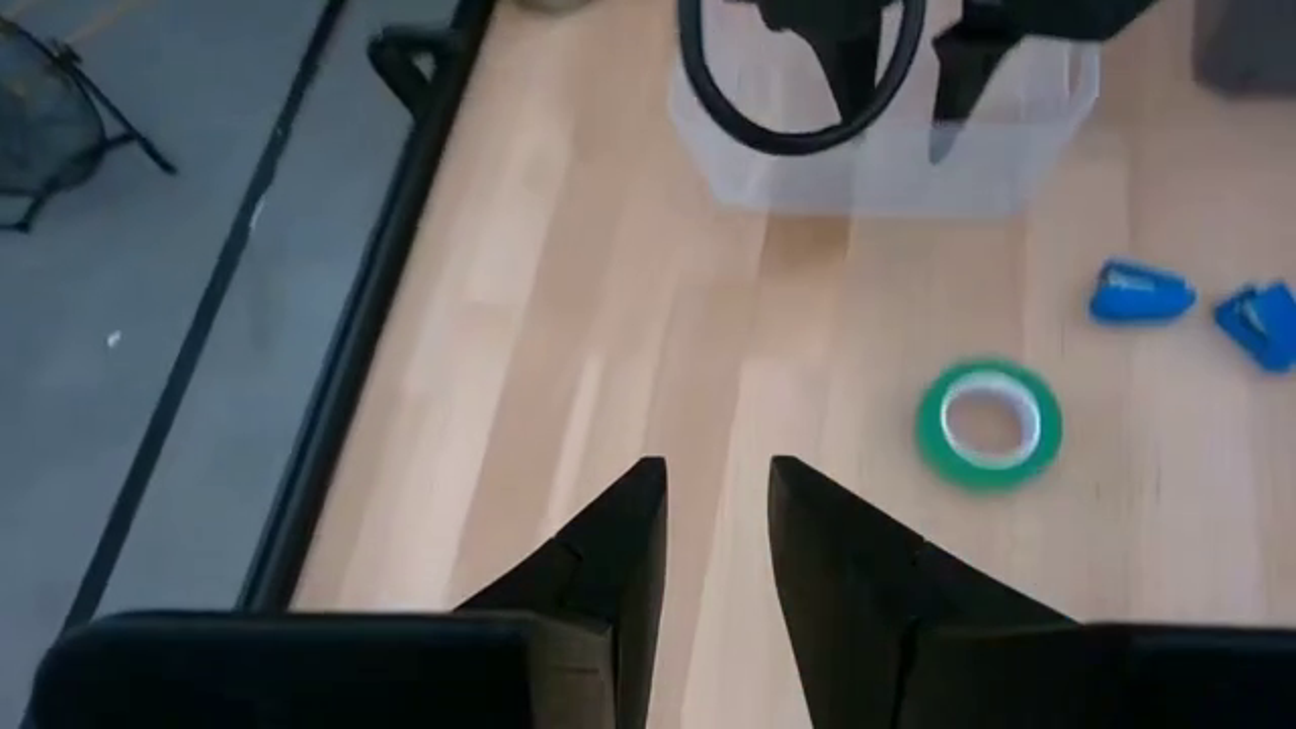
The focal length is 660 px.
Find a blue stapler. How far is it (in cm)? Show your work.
Location: (1145, 294)
Opposite edges: (1143, 264), (1143, 322)
Size in the image = 322 - 264 = 58 px
Real size ≈ 2.9 cm
Distance from the camera = focal length * real size / size in the image = 660 * 2.9 / 58 = 33.0 cm
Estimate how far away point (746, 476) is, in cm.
34.3
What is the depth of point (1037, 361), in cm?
32.7
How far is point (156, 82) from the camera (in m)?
2.020
